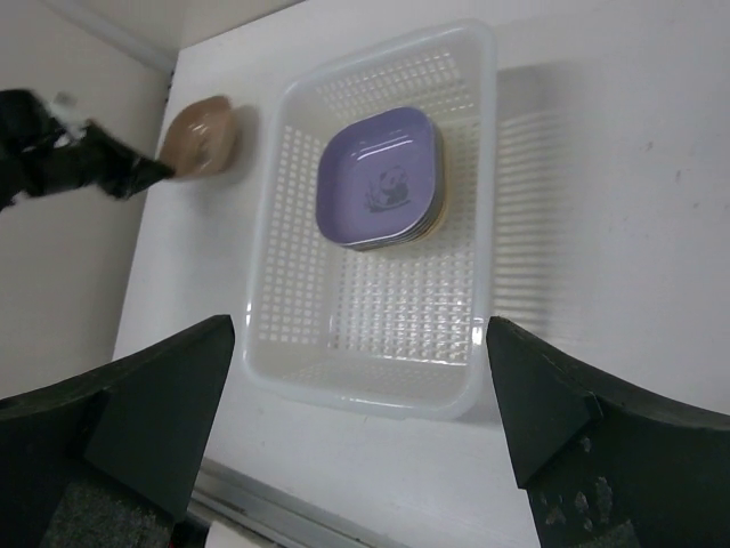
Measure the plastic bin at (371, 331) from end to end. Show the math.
Real size ≈ 35.6 cm
Edge pixels: (363, 412), (377, 46)
Size in pixels = √((377 - 363)² + (412 - 46)²) = 366 px
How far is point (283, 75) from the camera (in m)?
0.69
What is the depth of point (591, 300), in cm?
39.1
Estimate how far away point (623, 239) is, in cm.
38.7
